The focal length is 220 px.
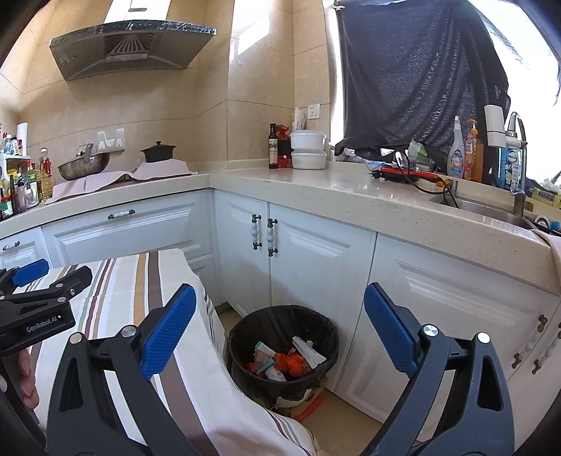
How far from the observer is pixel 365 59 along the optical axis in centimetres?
82.0

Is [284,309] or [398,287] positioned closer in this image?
[398,287]

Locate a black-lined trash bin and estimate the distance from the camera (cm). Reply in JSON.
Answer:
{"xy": [245, 336], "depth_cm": 53.5}

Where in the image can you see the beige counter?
(315, 182)

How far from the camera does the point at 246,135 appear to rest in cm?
102.5

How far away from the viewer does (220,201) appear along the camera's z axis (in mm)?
892

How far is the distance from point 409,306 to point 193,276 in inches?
18.29

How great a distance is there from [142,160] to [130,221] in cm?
62.0

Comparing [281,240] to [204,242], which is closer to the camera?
[281,240]

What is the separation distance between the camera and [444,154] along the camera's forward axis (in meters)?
0.657

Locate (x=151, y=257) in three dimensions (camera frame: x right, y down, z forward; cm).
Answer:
(-35.7, 8.5, 51.8)

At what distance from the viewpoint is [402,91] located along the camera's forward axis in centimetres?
74.4

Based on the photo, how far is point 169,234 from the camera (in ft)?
2.732

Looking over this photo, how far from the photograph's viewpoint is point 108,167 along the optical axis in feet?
3.148

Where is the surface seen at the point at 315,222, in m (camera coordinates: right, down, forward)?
(0.084, -0.010, 0.511)

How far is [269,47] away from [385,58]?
650 mm

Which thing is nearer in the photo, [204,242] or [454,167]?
[454,167]

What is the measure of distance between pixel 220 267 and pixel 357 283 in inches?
30.26

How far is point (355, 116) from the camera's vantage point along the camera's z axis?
3.215 feet
